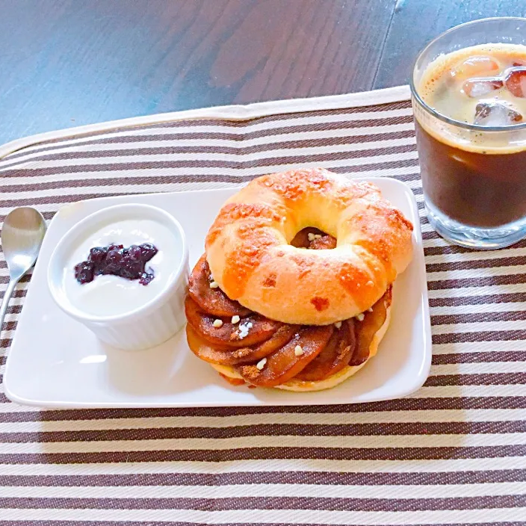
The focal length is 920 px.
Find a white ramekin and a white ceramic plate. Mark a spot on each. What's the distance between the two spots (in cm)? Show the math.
White ramekin: pixel (145, 314), depth: about 46.2 cm
White ceramic plate: pixel (171, 364), depth: about 47.8 cm
Offset across the image: about 2.9 cm
Depth offset = 47.8 - 46.2 = 1.6 cm
Straight-line distance = sqrt(offset across the image^2 + depth offset^2) = sqrt(2.9^2 + 1.6^2) = 3.3 cm
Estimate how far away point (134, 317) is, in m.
0.460
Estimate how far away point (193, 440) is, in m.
0.460
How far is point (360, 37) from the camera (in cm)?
62.1
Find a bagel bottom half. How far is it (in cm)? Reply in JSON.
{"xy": [324, 382], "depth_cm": 44.6}
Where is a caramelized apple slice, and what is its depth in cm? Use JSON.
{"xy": [237, 352], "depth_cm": 45.2}
